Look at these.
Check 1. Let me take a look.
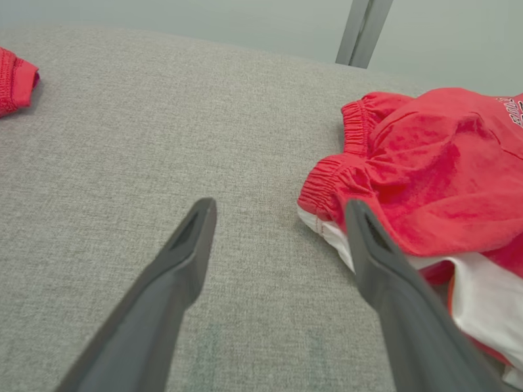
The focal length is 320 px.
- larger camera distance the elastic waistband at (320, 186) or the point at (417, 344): The elastic waistband at (320, 186).
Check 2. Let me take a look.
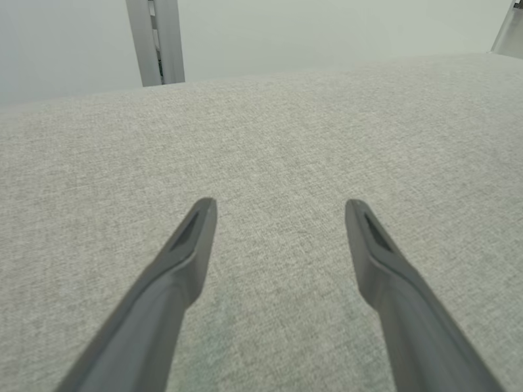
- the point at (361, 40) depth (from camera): 70.7 centimeters.
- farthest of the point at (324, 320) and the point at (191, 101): The point at (191, 101).
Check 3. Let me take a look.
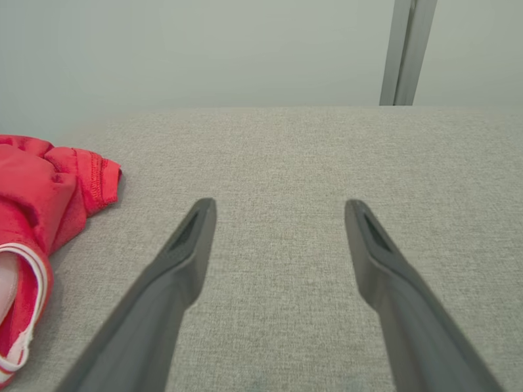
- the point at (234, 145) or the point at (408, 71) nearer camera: The point at (234, 145).
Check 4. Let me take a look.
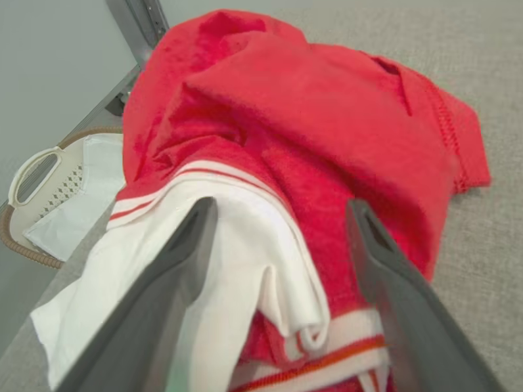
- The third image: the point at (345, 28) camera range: 61.2 centimeters.
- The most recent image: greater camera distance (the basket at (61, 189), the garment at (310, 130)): The basket.
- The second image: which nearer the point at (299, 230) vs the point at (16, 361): The point at (16, 361).
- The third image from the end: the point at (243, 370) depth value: 10.4 centimeters.
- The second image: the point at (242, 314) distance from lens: 11.8 centimeters.
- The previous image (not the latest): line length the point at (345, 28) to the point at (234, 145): 43.4 centimeters.
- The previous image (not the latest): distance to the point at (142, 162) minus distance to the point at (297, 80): -35.5 centimeters.
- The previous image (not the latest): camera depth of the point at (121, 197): 28.1 centimeters.
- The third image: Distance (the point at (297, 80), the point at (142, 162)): 45.9 centimeters.
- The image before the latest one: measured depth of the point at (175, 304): 7.5 centimeters.
